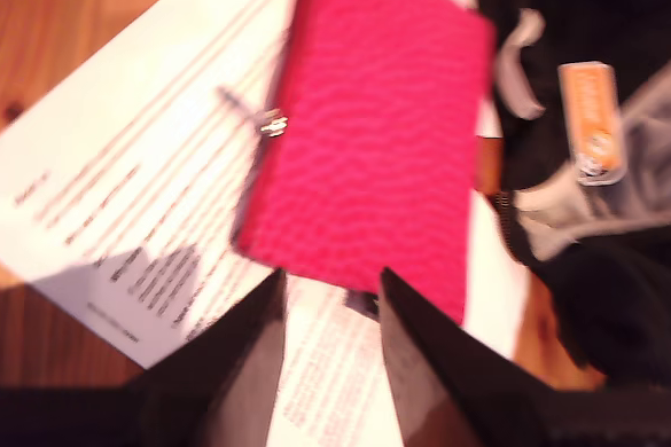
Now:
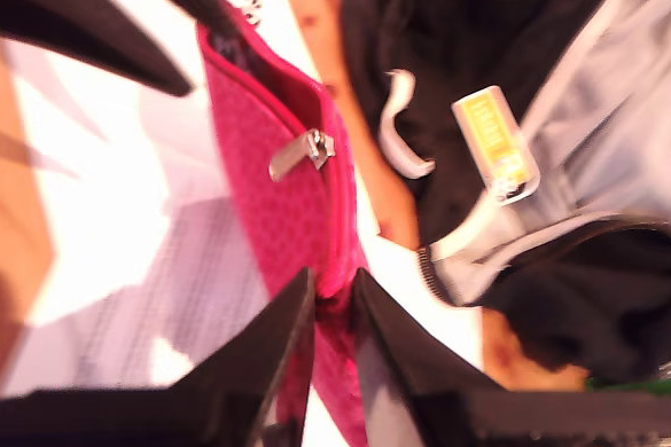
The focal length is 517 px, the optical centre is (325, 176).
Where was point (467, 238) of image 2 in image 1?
[543, 201]
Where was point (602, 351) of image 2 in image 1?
[663, 346]
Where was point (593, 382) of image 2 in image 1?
[614, 388]
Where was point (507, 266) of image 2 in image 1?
[576, 242]
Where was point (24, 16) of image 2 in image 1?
moved
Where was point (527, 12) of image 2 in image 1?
[663, 0]
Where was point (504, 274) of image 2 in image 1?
[572, 248]
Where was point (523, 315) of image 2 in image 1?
[581, 293]
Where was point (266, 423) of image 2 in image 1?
on the gripper
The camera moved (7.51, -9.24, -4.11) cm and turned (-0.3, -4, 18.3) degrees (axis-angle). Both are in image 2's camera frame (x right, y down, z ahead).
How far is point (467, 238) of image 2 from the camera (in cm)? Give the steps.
Same point in image 1: (543, 201)
Lens distortion: small
Without the rotation = (543, 201) rotated by (0.3, 4, -18.3) degrees = (583, 121)
Shift in y = 121 - 238 = -117 px
Pixels from centre = 121 - 176 = -55 px
Depth = (focal length * move down - pixels from centre * move ahead) / shift = (517 * (-9.24) - (-55) * (-4.11)) / (-117) = (-4777.08 - 226.05) / (-117) = -5003.13 / (-117) = 42.8 cm
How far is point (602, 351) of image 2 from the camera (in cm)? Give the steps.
Same point in image 1: (663, 346)
Lens distortion: small
Without the rotation = (663, 346) rotated by (0.3, 4, -18.3) degrees = (755, 226)
Shift in x = 755 - 602 = 153 px
Pixels from centre = 755 - 325 = 430 px
Depth = (focal length * move right - pixels from centre * move ahead) / shift = (517 * 7.51 - 430 * (-4.11)) / 153 = (3882.67 - (-1767.3)) / 153 = 5649.97 / 153 = 36.9 cm
